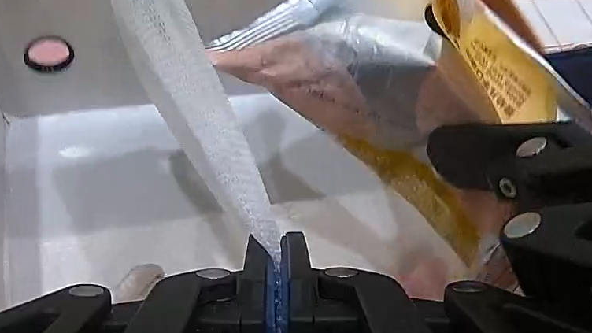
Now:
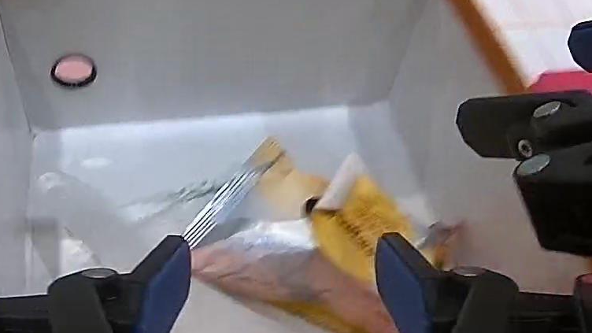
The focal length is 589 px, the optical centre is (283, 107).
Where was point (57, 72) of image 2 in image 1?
[30, 56]
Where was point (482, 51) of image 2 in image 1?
moved
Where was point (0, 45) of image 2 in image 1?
out of view
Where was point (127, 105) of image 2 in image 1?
[107, 88]
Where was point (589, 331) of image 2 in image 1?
on the gripper
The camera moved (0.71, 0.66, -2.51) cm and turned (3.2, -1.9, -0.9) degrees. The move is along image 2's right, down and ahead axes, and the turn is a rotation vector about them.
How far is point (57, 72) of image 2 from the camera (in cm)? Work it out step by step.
Same point in image 1: (30, 56)
Lens distortion: too large to triangulate
Depth ~ 27.7 cm
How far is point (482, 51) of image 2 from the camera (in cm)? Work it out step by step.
Same point in image 1: it moved, so can't triangulate
Depth ~ 24.8 cm
